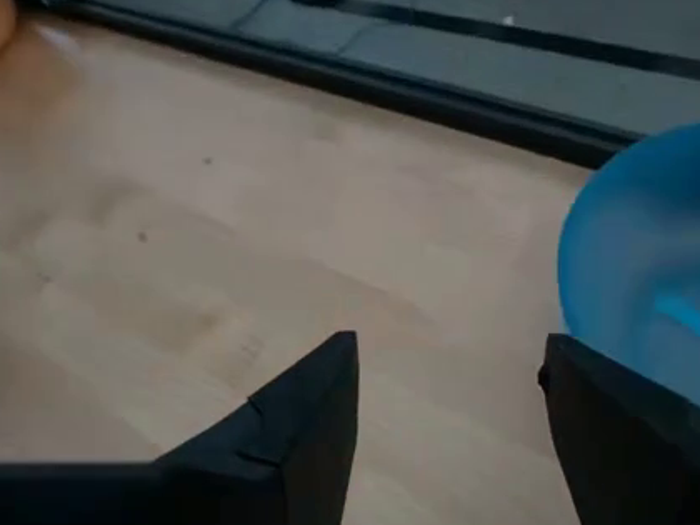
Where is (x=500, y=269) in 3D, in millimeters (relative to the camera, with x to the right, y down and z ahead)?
(85, 4, 299)

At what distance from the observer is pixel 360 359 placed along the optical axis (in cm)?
29.0

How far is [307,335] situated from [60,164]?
259mm

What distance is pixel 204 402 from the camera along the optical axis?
297mm

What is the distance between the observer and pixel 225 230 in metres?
0.357

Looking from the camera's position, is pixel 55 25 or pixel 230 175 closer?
pixel 230 175

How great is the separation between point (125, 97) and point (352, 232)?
0.811ft

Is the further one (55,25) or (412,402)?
(55,25)

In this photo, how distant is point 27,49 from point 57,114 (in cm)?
11.5

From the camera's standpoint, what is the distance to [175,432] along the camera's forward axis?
11.49 inches

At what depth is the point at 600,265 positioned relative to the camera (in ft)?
0.853

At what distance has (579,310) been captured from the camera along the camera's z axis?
24.7 cm

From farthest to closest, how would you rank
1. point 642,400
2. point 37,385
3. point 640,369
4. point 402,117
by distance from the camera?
point 402,117
point 37,385
point 640,369
point 642,400

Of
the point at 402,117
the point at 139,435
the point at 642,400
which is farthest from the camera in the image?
the point at 402,117

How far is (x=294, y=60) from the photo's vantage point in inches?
16.01

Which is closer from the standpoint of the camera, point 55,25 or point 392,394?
point 392,394

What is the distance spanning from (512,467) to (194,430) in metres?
0.163

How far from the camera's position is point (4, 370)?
1.107ft

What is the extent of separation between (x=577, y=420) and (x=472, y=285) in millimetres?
217

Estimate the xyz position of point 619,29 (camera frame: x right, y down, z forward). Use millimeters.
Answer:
(625, -542, 1211)

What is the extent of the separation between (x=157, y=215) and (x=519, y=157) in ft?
0.797

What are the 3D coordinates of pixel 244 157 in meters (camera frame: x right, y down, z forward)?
(-0.074, -0.074, 0.389)

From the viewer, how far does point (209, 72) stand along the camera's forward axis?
0.448 metres
